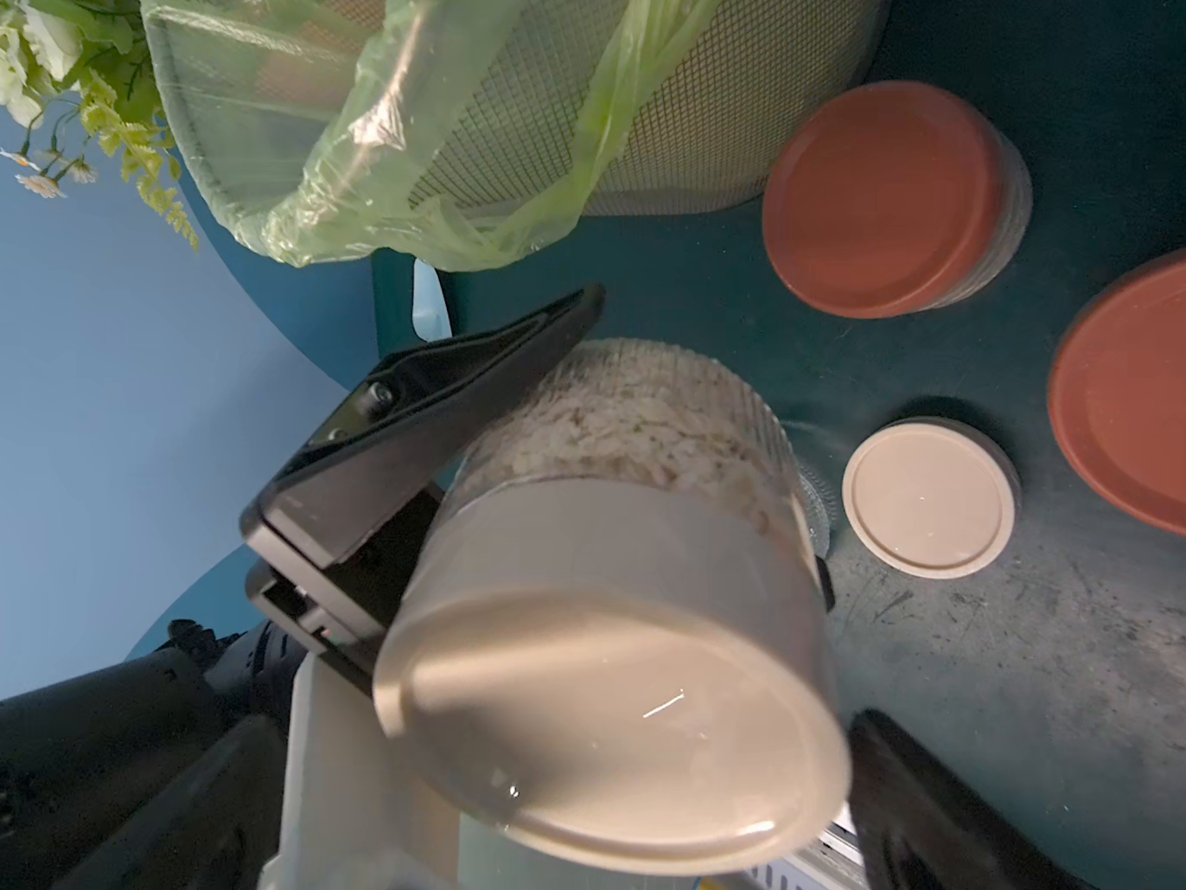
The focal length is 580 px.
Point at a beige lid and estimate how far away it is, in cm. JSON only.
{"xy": [929, 488], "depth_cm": 31.1}
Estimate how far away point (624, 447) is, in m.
0.10
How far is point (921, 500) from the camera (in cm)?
31.5
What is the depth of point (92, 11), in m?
0.39
